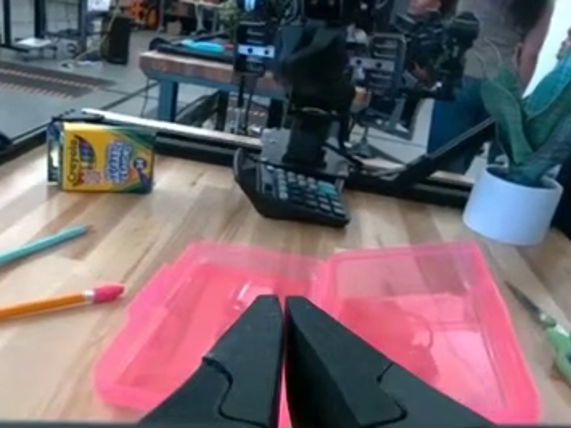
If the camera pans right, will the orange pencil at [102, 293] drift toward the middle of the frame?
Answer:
no
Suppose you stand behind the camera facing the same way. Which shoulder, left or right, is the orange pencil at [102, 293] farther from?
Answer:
right
